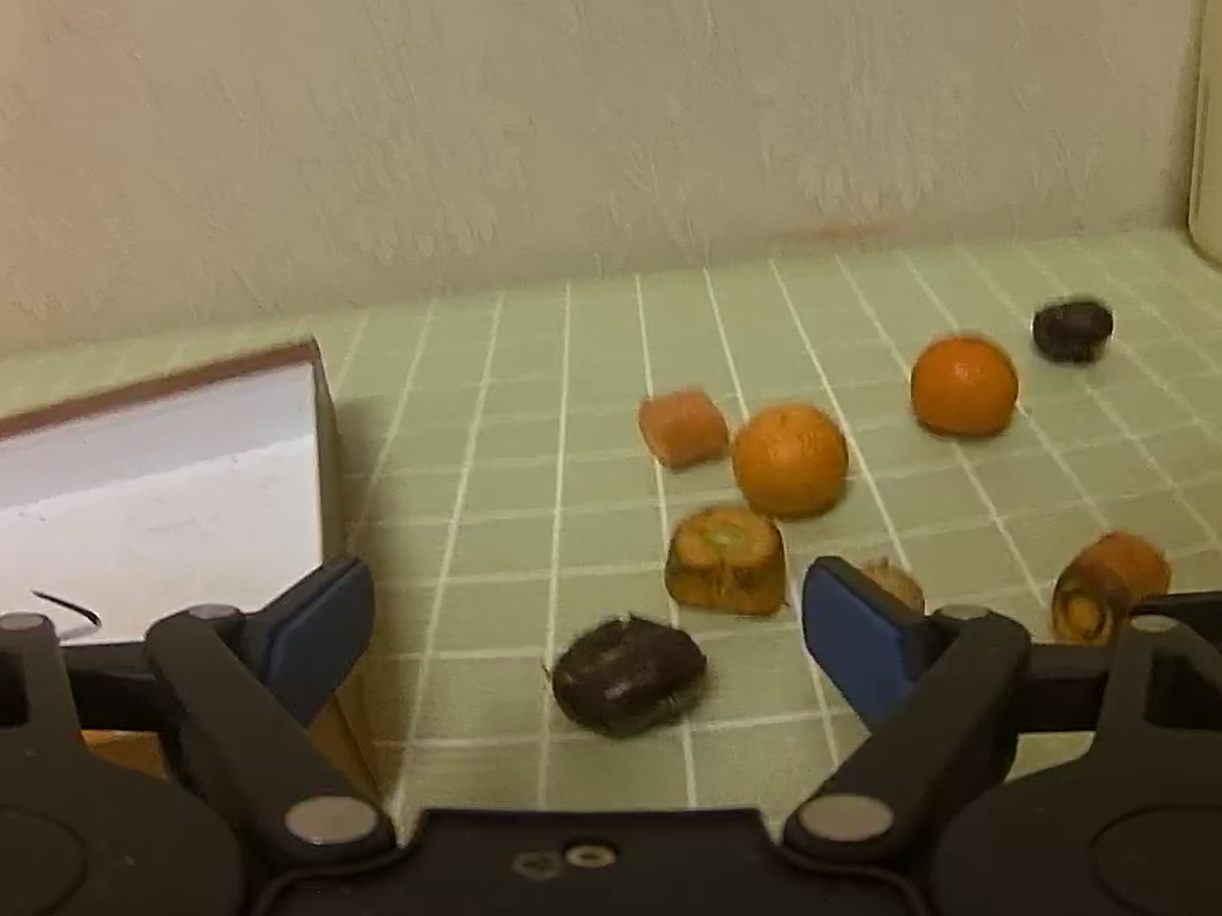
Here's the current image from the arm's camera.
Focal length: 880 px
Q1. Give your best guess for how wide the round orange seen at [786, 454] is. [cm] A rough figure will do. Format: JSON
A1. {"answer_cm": 4}

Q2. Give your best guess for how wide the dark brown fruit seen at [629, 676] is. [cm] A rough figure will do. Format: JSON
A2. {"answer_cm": 4}

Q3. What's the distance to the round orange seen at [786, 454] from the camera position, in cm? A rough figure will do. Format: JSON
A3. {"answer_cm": 28}

